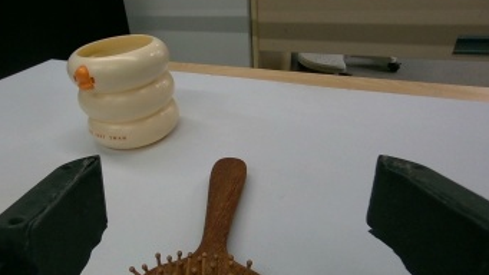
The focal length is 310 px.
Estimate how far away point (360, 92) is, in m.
0.392
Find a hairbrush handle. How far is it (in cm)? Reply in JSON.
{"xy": [228, 171], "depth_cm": 25.9}
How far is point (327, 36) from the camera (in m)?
1.358
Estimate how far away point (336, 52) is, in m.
1.378
